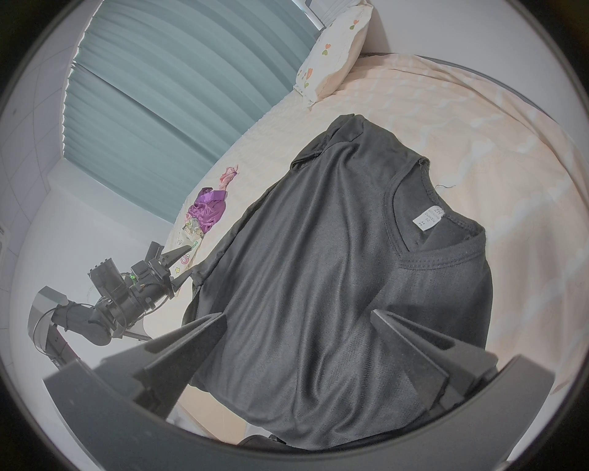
Operator: What's the depth to point (x=191, y=334)?
1: 18 millimetres
2: 60 millimetres
3: 33 millimetres
4: 10 millimetres
Robot: 2
Operator: I'd like the distance from the camera to point (x=158, y=243).
1: 2205 millimetres
2: 1329 millimetres
Robot: 1
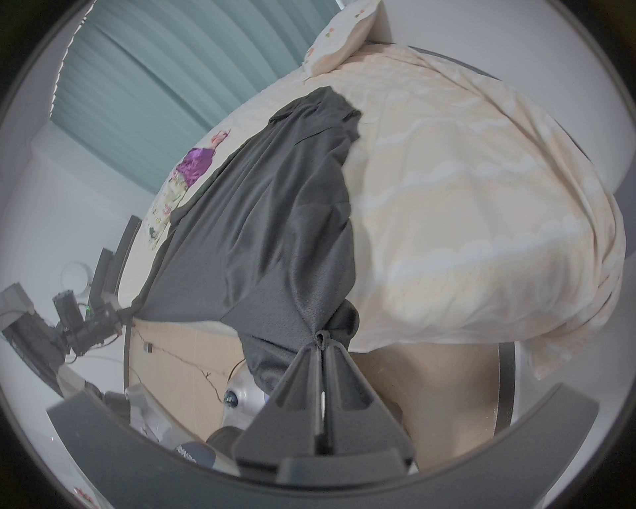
Operator: What's the depth to point (x=349, y=156)?
1: 64 millimetres
2: 192 millimetres
3: 111 millimetres
4: 37 millimetres
Robot: 2
Operator: I'd like the distance from the camera to point (x=373, y=279).
1: 92 millimetres
2: 133 millimetres
Robot: 2
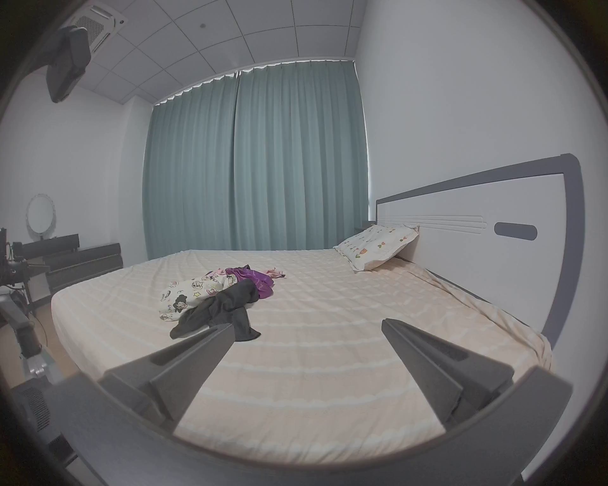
Operator: What's the depth to point (x=271, y=209)?
1: 1821 millimetres
2: 957 millimetres
Robot: 1
Operator: I'd like the distance from the camera to point (x=281, y=137).
1: 425 millimetres
2: 3377 millimetres
3: 1692 millimetres
4: 848 millimetres
Robot: 3
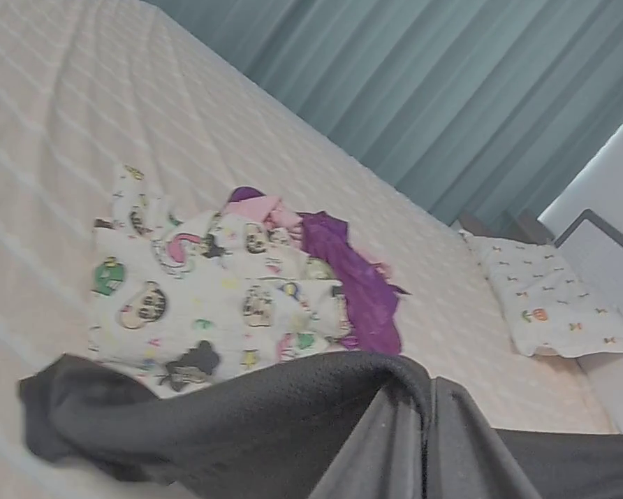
Operator: What's the depth to point (x=378, y=3)?
1: 1994 millimetres
2: 1344 millimetres
Robot: 2
Operator: I'd like the distance from the camera to point (x=128, y=246).
1: 253 millimetres
2: 556 millimetres
3: 375 millimetres
4: 171 millimetres
Robot: 3
